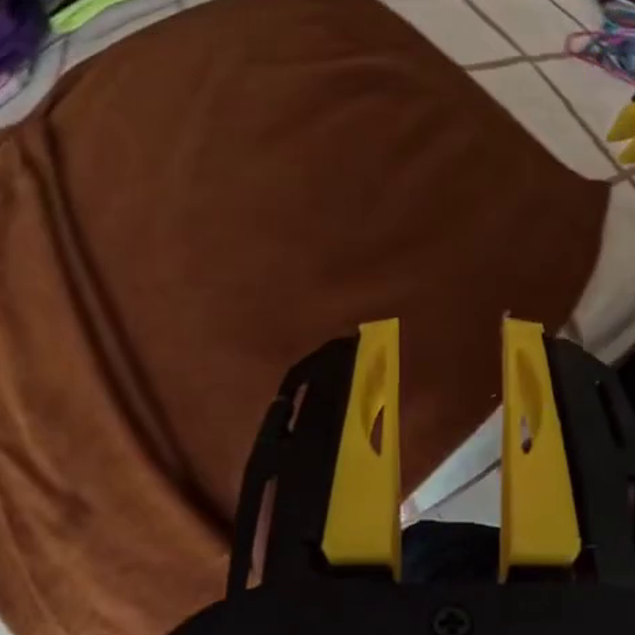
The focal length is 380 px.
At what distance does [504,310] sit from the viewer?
0.277 metres

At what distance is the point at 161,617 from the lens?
0.241m

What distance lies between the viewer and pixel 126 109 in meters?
0.378

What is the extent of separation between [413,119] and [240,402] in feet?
0.984

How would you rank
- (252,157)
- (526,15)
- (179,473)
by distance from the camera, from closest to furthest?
(179,473) < (252,157) < (526,15)

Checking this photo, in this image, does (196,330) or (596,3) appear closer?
(196,330)

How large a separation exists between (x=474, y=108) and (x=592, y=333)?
26.3 cm

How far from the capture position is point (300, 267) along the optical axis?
301mm

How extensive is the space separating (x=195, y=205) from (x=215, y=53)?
218mm

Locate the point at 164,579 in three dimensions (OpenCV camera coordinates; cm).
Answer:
(-13.1, 19.0, 24.8)

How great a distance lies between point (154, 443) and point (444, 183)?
0.316 m

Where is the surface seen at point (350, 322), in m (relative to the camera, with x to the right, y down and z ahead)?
(0.024, 0.003, 0.284)

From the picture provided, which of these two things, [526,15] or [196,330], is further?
[526,15]

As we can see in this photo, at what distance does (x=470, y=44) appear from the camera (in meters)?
0.392

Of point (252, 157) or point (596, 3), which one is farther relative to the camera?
point (596, 3)

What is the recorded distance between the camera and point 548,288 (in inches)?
11.00

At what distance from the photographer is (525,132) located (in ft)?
1.105

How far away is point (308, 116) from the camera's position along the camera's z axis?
35.0cm

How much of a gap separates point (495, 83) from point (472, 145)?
0.120 m

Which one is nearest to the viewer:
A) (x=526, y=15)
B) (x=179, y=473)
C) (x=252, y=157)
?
(x=179, y=473)

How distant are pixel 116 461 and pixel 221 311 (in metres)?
0.138

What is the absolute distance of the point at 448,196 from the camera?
0.313m

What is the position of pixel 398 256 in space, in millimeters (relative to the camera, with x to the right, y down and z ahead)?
(63, -48, 298)
